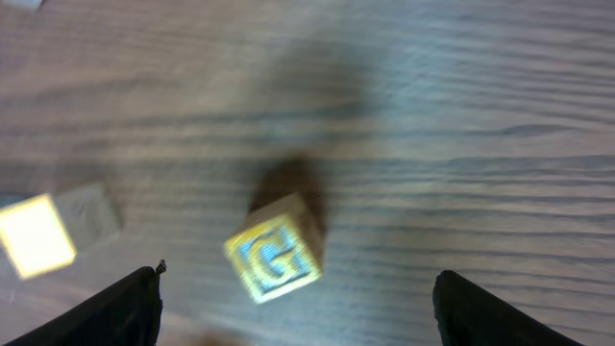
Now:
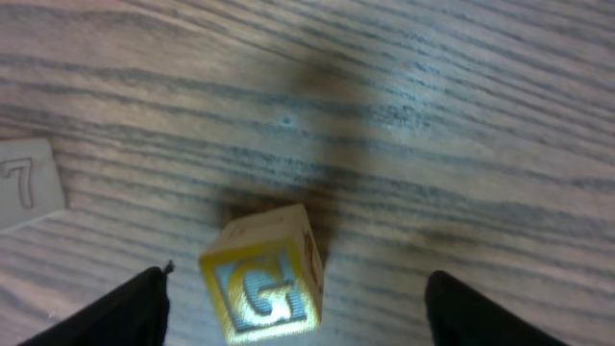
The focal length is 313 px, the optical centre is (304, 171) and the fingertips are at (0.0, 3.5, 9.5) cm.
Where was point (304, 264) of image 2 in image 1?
[301, 234]
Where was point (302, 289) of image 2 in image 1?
[302, 252]
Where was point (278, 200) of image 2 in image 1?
[280, 193]
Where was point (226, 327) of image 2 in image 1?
[254, 290]
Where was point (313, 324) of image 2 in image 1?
[317, 277]
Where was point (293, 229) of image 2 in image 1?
[290, 210]
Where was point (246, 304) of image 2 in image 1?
[265, 271]
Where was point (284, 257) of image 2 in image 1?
[285, 231]
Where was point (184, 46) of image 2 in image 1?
[184, 91]
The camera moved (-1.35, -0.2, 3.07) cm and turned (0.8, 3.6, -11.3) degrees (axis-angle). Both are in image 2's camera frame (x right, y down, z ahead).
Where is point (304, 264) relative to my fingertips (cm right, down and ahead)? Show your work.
Match in image 1: (301, 234)
Lens distortion: small
With the camera's turn undone = (301, 234) rotated by (-0.8, -3.6, 11.3) degrees = (269, 235)
Shift in x = 269 − 304 = -35 px
Pixels from centre = 269 − 304 = -35 px
Depth = (focal length × move right − pixels from centre × move ahead) ÷ shift = (313 × (-1.35) − (-35) × 3.07) ÷ (-35) = (-422.55 − (-107.45)) ÷ (-35) = -315.1 ÷ (-35) = 9.0 cm
Right of the camera = (x − centre x) × depth ÷ focal length = (304 − 304) × 9.0 ÷ 313 = 0.0 cm
Down from the camera = (y − centre y) × depth ÷ focal length = (264 − 171) × 9.0 ÷ 313 = 2.7 cm
From the fingertips = (right, down, depth) − fingertips = (0.0, 2.7, 9.0) − (0.0, 3.5, 9.5) = (0.0, -0.8, -0.5) cm
Would closing now pinch that exact spot? yes
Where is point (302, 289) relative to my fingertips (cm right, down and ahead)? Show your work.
Match in image 1: (302, 252)
Lens distortion: small
With the camera's turn undone = (302, 252) rotated by (-0.8, -3.6, 11.3) degrees = (266, 253)
Shift in x = 266 − 302 = -36 px
Pixels from centre = 266 − 304 = -38 px
Depth = (focal length × move right − pixels from centre × move ahead) ÷ shift = (313 × (-1.35) − (-38) × 3.07) ÷ (-36) = (-422.55 − (-116.66)) ÷ (-36) = -305.89 ÷ (-36) = 8.5 cm
Right of the camera = (x − centre x) × depth ÷ focal length = (302 − 304) × 8.5 ÷ 313 = -0.1 cm
Down from the camera = (y − centre y) × depth ÷ focal length = (289 − 171) × 8.5 ÷ 313 = 3.2 cm
From the fingertips = (right, down, depth) − fingertips = (-0.1, 3.2, 8.5) − (0.0, 3.5, 9.5) = (-0.1, -0.3, -1.0) cm
Would closing now pinch that exact spot? yes
